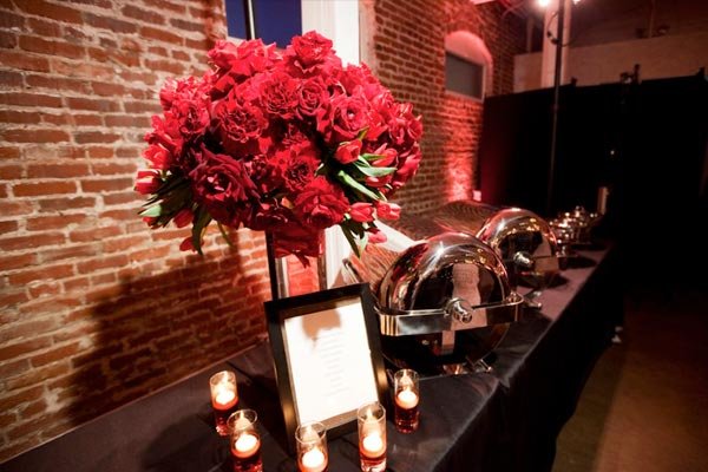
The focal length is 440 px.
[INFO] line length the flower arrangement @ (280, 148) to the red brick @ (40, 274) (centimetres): 100
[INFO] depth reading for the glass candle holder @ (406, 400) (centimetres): 75
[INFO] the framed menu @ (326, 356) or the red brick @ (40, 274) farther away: red brick
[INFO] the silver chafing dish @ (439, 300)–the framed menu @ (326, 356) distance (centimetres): 25
